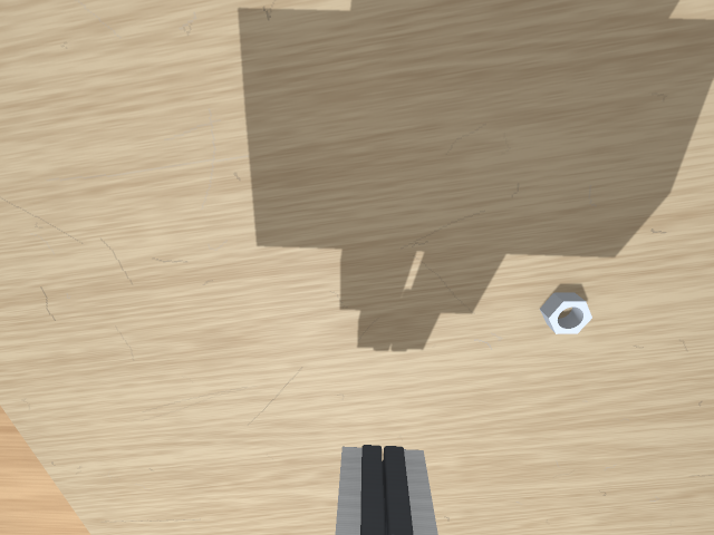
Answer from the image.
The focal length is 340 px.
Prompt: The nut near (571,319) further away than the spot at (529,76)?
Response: yes

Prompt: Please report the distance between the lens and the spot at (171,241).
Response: 147 mm

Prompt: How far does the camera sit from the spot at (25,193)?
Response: 140 mm

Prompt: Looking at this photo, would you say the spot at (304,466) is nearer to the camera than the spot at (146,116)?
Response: no

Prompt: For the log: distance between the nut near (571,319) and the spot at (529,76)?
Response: 102 mm

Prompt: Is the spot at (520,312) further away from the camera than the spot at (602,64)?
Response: yes

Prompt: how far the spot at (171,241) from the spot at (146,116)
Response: 49 mm

